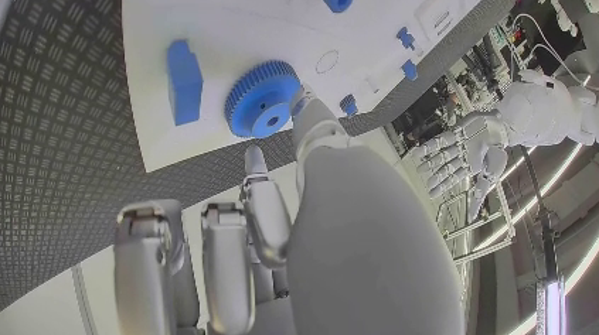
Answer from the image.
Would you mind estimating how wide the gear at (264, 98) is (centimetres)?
It measures about 5.5 cm.
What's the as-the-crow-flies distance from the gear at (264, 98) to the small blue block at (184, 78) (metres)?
I get 0.063 m.
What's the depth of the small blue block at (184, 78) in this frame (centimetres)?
About 6.4 cm from the camera.
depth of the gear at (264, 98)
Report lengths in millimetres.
Roughly 122 mm from the viewpoint.
